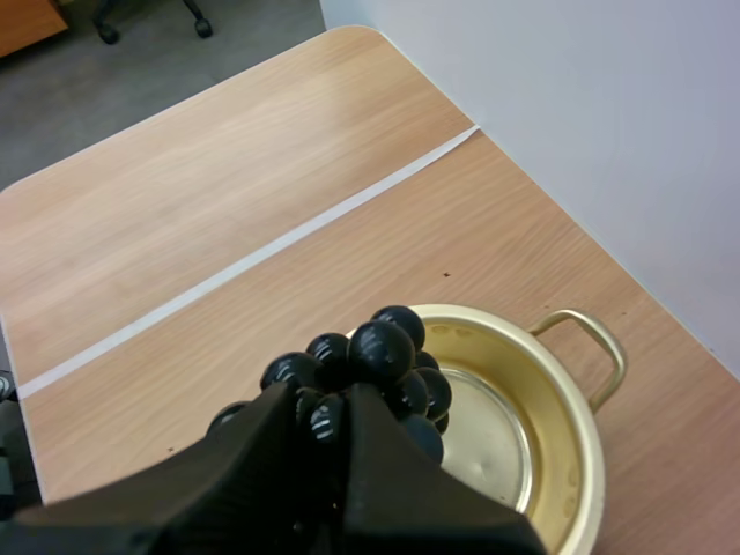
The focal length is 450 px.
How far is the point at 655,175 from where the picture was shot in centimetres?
27.6

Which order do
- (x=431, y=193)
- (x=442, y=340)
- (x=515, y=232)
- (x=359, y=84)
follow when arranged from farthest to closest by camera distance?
(x=359, y=84) → (x=431, y=193) → (x=515, y=232) → (x=442, y=340)

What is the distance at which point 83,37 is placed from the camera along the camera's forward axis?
1.753 metres

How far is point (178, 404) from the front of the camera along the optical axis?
0.334 m

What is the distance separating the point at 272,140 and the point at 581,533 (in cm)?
39.6

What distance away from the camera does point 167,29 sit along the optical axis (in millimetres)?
1724

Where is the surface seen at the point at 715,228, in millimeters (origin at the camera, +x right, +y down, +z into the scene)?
(199, -31, 260)

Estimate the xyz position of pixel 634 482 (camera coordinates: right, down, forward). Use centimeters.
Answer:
(16.7, 12.9, 28.5)

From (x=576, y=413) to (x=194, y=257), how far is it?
31.6 cm

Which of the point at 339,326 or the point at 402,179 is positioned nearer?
the point at 339,326

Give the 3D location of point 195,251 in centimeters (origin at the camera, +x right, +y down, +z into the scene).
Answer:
(-15.4, -2.5, 39.1)

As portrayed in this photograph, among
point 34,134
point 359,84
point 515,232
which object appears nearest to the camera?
point 515,232

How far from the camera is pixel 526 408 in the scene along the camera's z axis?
28.4 centimetres

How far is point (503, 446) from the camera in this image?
290mm

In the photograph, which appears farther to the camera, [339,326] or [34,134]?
[34,134]

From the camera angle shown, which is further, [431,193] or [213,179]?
[213,179]

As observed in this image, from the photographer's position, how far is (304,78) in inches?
18.65

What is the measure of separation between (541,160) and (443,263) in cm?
11.7

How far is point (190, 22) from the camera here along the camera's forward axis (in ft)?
5.667

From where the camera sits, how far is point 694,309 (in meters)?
0.307

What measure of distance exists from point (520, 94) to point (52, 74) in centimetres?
197.7

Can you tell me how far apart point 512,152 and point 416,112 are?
0.103 m

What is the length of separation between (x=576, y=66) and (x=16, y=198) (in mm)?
502
